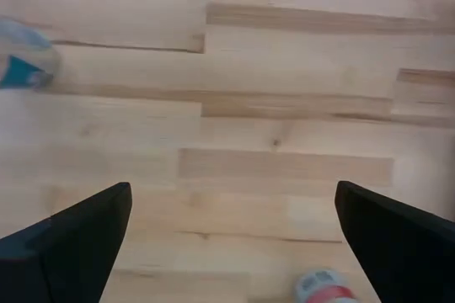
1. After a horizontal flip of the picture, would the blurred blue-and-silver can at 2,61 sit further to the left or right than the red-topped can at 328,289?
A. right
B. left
A
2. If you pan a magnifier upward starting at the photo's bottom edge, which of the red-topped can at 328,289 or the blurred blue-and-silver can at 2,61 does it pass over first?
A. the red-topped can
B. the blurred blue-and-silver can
A
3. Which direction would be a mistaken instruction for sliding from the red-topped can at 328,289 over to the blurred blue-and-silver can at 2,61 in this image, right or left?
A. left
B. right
B
